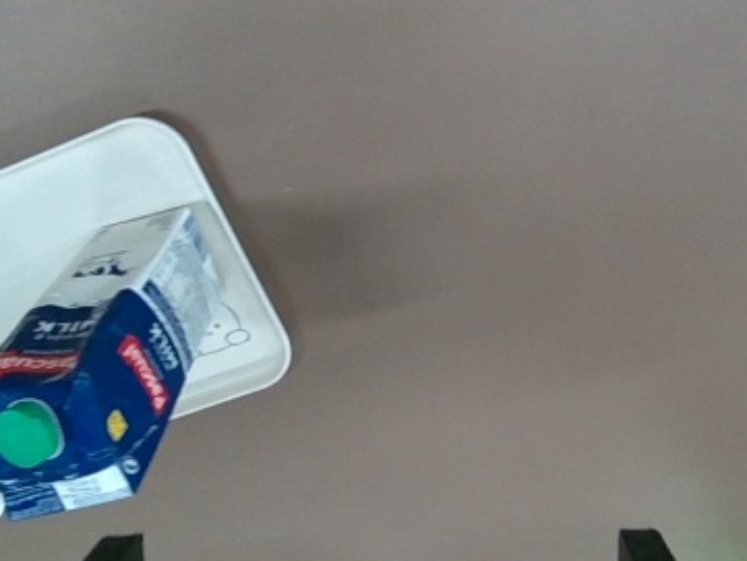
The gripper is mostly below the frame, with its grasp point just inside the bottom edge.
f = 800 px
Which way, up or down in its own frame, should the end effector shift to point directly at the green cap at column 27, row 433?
Move down.
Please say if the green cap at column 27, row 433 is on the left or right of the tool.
Left, that's it.
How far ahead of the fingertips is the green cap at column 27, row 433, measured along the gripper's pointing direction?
214 mm in the pointing direction.
